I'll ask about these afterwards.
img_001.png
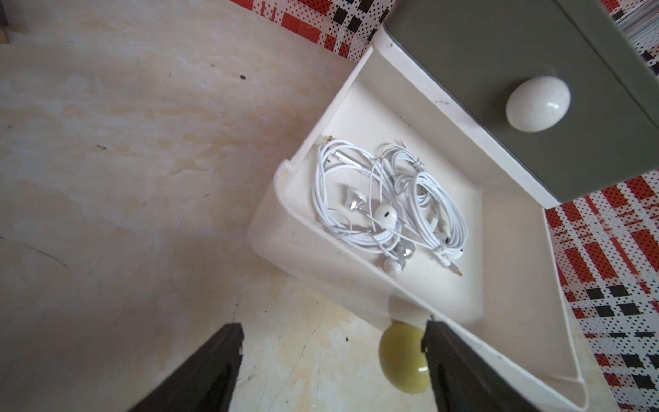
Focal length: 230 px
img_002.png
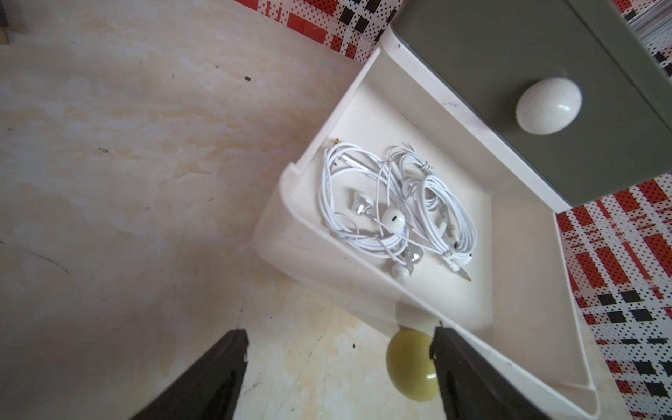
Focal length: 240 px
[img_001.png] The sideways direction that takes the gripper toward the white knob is right.
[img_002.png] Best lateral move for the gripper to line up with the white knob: right.
